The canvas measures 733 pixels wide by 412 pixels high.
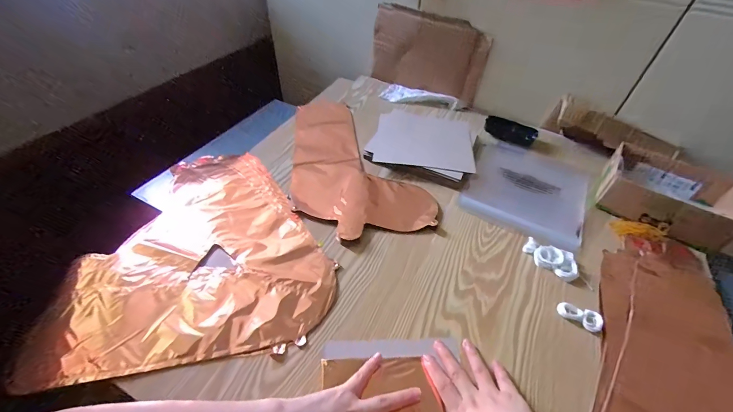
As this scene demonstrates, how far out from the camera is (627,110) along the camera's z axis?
0.666 m

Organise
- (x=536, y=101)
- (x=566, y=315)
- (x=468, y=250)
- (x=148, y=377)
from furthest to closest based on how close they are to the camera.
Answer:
(x=536, y=101)
(x=468, y=250)
(x=566, y=315)
(x=148, y=377)

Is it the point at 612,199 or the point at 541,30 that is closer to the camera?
the point at 612,199

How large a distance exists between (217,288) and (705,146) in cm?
87.9

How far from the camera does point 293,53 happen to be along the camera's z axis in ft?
3.696

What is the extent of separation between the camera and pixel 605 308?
0.441 m

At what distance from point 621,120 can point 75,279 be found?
968 millimetres

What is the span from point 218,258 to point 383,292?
243 mm

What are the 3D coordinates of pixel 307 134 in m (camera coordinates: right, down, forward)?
(-0.128, -0.156, 0.698)

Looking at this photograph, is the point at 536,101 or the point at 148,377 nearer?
the point at 148,377

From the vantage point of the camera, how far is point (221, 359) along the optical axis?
0.374 m

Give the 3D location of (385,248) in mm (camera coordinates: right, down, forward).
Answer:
(30, 66, 496)

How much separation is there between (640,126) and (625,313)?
43.8cm

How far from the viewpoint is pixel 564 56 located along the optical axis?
2.277 feet

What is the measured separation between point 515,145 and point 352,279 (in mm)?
478

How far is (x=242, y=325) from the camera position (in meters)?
0.398

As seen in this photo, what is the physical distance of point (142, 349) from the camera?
1.222 feet

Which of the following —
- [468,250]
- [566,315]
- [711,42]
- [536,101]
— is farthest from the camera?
[536,101]

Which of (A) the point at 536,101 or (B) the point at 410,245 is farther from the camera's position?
(A) the point at 536,101

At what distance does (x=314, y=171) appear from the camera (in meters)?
0.601

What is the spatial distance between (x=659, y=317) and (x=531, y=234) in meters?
0.187

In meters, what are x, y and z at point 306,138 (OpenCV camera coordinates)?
(-0.130, -0.147, 0.692)

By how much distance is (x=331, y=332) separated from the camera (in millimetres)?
400
